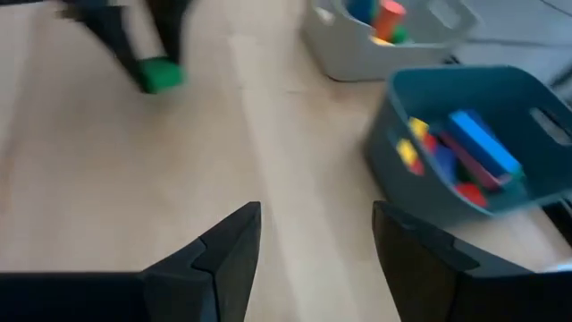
Query: Please check if the green block located at x=164, y=72's width goes beyond 0.05 m.
Result: no
